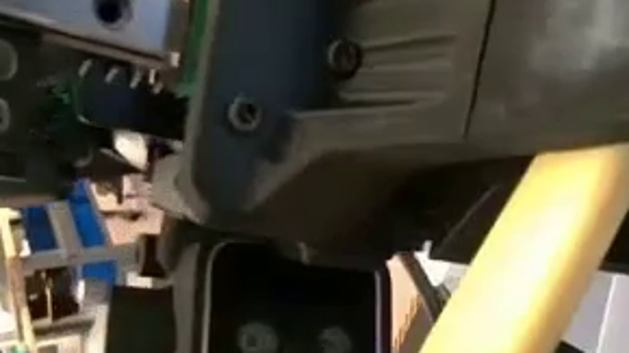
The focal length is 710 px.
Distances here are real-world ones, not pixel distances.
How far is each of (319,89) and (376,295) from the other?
61mm

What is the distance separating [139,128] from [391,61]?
1.78 inches

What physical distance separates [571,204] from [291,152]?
0.042 m

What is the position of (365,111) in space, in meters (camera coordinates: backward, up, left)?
(-0.101, 0.009, -0.007)

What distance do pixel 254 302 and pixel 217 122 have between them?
0.052 meters

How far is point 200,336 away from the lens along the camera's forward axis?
14.0 cm

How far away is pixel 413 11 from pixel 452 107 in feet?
0.060

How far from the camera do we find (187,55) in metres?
0.117

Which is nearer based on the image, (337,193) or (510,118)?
(510,118)

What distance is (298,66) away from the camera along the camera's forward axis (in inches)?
4.34

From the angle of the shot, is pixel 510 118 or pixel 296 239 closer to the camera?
pixel 510 118

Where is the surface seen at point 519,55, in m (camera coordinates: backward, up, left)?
(-0.085, 0.014, -0.025)

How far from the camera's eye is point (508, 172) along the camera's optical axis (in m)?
0.106

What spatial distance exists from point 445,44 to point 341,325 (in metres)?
0.077

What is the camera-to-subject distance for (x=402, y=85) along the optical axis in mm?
100

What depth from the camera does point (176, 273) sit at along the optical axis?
0.147 metres

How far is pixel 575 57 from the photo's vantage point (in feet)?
0.262

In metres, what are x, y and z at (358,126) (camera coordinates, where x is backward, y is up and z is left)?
(-0.101, 0.007, -0.006)

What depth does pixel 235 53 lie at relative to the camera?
107 millimetres

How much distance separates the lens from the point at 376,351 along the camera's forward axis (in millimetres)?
152
